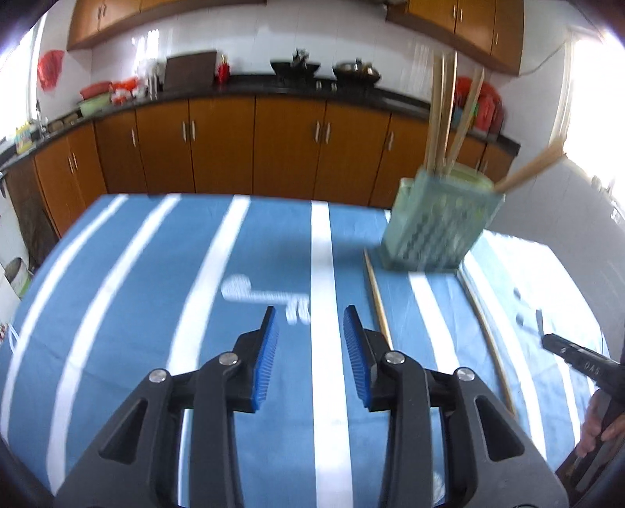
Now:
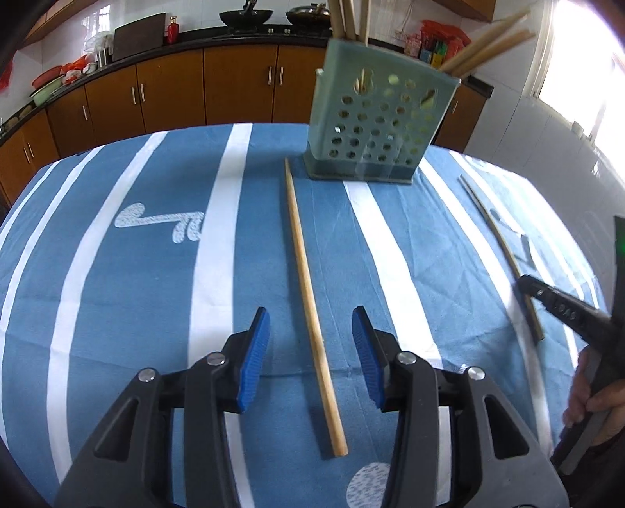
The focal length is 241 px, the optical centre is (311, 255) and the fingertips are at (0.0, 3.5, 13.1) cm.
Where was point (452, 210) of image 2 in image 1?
[483, 295]
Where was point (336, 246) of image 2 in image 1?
[407, 332]
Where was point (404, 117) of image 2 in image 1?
[460, 227]
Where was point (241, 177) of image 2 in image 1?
[331, 265]
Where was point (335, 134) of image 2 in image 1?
[410, 240]
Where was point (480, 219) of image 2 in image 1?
[505, 300]
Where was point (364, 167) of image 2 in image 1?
[425, 263]
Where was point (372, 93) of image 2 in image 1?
[442, 212]
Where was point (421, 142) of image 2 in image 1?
[469, 244]
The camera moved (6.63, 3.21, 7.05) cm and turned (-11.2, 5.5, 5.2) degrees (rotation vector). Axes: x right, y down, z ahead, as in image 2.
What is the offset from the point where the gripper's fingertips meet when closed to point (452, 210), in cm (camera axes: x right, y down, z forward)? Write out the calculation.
In image 1: (483, 295)
Lens distortion: too large to triangulate
Estimated depth ≈ 25.1 cm
Right of the camera ≈ 17.0 cm
Down from the camera ≈ -5.5 cm
From the fingertips = (right, down, depth) - fingertips = (17.0, -5.5, 25.1) - (0.0, 3.5, 13.1) = (17.0, -9.0, 12.0) cm
Between the fingers? no
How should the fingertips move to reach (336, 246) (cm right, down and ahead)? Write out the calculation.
In image 1: (407, 332)
Lens distortion: too large to triangulate
Estimated depth ≈ 18.7 cm
Right of the camera = (x - centre x) · depth / focal length = (336 - 311) · 18.7 / 241 = 1.9 cm
Down from the camera = (y - centre y) · depth / focal length = (246 - 255) · 18.7 / 241 = -0.7 cm
From the fingertips = (right, down, depth) - fingertips = (1.9, -0.7, 18.7) - (0.0, 3.5, 13.1) = (1.9, -4.2, 5.6) cm
Between the fingers? no
